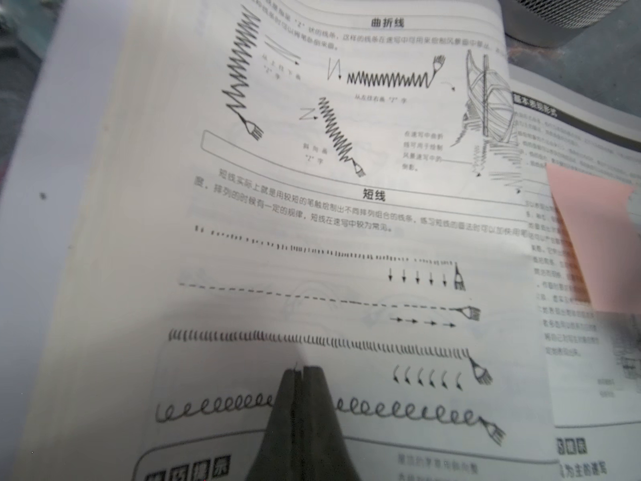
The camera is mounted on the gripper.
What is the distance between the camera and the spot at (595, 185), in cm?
Its depth is about 17.4cm.
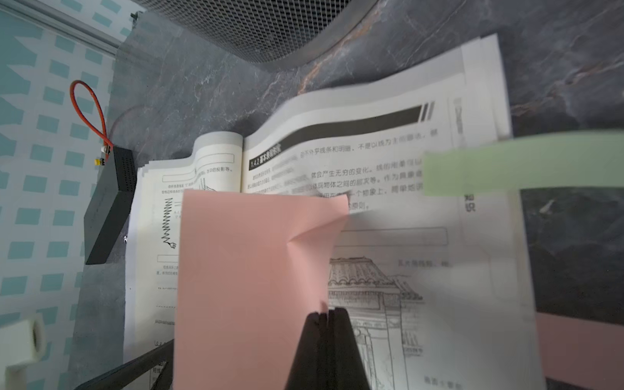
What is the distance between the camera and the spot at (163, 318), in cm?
Its depth is about 28.2cm.
